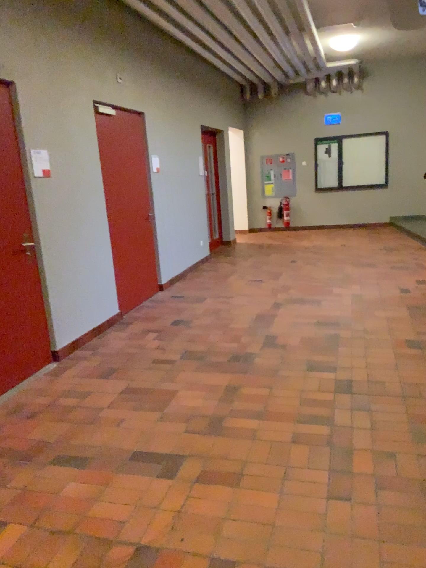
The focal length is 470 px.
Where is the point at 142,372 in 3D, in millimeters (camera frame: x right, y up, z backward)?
(-523, -710, -3520)

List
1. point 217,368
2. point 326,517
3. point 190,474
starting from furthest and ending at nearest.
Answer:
point 217,368, point 190,474, point 326,517

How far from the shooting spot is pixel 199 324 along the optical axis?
4523 mm

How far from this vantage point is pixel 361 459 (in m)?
2.29

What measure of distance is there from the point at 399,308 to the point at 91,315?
296 cm

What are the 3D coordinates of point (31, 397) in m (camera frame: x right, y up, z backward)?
(-1.23, -0.81, -3.21)

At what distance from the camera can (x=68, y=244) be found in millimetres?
4133

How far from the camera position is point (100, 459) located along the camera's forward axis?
8.01 ft

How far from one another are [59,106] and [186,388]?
2.61m

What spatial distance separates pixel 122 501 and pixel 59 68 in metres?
3.49

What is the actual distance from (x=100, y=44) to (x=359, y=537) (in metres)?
4.67

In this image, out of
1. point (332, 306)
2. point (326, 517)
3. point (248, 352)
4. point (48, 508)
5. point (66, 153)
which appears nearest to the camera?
point (326, 517)

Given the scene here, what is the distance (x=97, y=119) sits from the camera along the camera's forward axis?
4.62 metres

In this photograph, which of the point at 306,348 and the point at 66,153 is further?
the point at 66,153

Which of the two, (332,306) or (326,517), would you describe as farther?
(332,306)

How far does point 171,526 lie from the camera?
1.94 metres

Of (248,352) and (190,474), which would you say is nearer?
(190,474)

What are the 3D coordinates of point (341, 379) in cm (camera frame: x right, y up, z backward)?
(87, -68, -316)

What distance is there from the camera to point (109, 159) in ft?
16.0

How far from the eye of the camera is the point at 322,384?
3119mm

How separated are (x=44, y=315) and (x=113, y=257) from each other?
1357 mm

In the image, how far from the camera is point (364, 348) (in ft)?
12.0

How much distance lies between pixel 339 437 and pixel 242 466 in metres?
0.56
